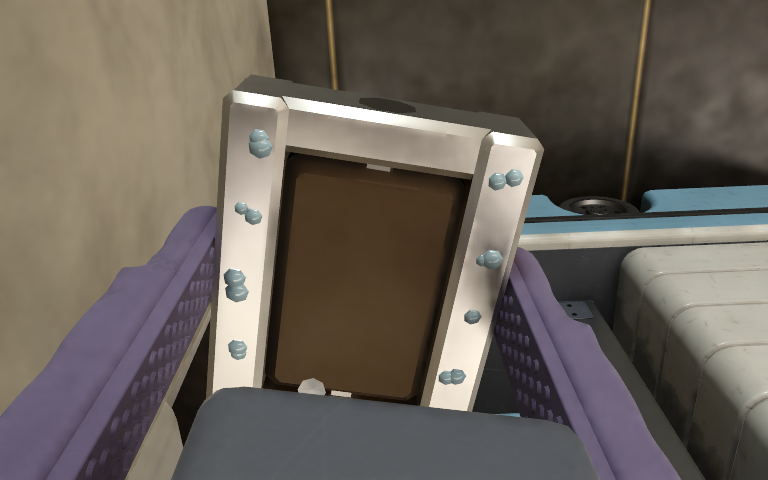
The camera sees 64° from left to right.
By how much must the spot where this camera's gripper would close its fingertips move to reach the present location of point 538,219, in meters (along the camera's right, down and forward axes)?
(0.232, -0.034, 0.737)

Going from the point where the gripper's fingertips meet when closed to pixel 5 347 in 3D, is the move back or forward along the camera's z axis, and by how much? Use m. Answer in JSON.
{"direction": "forward", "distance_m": 0.074}

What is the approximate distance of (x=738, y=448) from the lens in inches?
22.87

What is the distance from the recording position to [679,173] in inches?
41.10

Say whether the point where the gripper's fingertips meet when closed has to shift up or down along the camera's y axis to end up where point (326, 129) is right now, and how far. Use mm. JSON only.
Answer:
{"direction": "up", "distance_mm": 28}

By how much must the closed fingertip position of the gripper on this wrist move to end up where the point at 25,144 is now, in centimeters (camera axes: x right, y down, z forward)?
(-14.5, -4.4, 9.3)

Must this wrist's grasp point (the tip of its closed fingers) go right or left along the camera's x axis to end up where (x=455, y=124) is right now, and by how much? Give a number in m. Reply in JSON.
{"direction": "right", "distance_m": 0.022}

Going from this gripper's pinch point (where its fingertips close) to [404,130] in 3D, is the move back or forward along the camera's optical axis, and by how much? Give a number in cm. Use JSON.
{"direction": "back", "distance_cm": 3.5}

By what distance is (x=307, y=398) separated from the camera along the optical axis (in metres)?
0.049

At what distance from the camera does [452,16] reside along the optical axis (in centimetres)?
93.9

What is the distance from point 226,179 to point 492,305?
6.9cm

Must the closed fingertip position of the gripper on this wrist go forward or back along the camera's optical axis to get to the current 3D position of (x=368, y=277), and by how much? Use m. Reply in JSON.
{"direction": "back", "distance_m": 0.019}

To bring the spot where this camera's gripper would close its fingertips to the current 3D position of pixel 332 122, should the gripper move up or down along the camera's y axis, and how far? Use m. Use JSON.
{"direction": "up", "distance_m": 0.029}

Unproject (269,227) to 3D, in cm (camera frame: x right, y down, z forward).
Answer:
(-2.6, -0.3, 14.1)

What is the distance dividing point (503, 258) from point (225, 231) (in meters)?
0.064

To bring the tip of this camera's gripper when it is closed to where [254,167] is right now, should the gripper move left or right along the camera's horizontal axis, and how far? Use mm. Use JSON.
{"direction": "left", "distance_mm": 22}

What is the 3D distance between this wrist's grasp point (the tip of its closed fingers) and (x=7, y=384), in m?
0.168

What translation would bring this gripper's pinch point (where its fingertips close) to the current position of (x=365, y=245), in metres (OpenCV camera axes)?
(0.002, -0.003, -0.022)

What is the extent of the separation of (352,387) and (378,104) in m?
0.073

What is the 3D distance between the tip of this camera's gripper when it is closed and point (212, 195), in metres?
0.397
